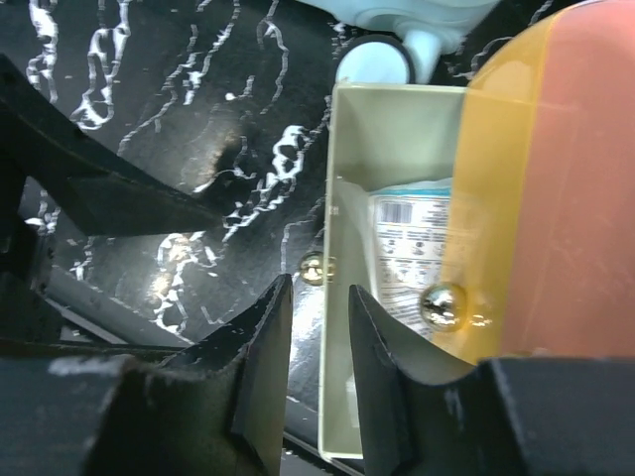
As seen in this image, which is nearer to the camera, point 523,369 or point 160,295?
point 523,369

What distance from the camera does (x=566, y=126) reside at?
0.362 ft

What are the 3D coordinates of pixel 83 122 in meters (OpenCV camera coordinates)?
(-0.191, -0.096, 0.309)

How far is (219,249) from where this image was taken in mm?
318

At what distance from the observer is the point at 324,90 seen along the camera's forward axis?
294 millimetres

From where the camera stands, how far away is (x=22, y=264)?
18.0cm

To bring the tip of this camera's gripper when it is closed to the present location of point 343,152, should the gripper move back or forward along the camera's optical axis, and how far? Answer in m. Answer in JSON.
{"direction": "forward", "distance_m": 0.073}

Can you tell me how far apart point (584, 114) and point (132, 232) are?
0.690 ft

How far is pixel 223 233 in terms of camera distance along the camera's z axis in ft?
1.03

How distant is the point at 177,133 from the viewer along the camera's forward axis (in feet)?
1.00

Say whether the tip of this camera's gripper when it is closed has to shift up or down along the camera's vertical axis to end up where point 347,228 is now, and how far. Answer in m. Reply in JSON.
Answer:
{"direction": "up", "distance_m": 0.028}

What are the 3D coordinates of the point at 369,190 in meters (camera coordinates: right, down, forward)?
(0.031, -0.034, 0.255)

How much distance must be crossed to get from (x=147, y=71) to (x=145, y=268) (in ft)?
0.52

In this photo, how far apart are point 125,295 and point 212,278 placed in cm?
7.9

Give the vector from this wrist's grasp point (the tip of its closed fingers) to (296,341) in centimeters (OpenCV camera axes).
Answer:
(-1.9, 6.4, 17.6)

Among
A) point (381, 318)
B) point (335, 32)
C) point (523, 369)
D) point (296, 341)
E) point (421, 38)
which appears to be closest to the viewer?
point (523, 369)

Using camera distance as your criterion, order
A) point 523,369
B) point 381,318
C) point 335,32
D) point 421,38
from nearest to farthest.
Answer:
point 523,369 → point 381,318 → point 421,38 → point 335,32

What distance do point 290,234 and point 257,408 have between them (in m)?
0.24

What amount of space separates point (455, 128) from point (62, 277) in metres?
0.33

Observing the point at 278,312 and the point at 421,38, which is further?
the point at 421,38

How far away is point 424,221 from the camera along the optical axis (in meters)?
0.24

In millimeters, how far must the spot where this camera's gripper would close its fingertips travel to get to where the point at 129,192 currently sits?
108

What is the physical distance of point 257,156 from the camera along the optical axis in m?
0.30

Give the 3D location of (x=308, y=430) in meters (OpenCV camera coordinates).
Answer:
(-0.012, 0.165, 0.338)

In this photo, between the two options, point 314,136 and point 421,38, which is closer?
point 421,38

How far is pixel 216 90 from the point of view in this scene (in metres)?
0.30

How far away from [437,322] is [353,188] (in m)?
0.10
